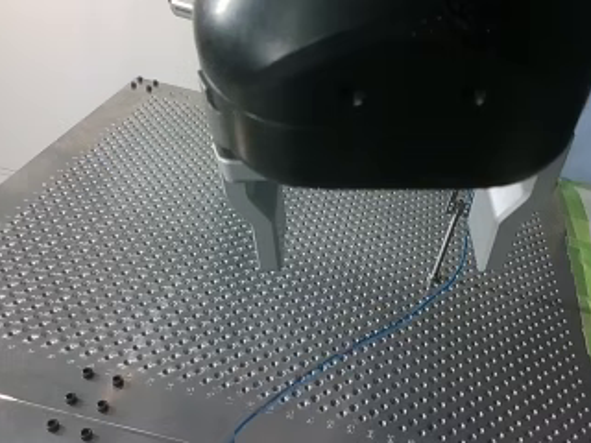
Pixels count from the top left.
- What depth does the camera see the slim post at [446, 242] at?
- 27.8 inches.
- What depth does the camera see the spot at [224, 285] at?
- 26.7 inches.
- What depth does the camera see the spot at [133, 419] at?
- 20.4 inches.
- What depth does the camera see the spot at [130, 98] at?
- 40.9 inches.
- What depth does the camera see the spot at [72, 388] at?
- 21.1 inches.
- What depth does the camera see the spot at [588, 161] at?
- 46.2 inches.
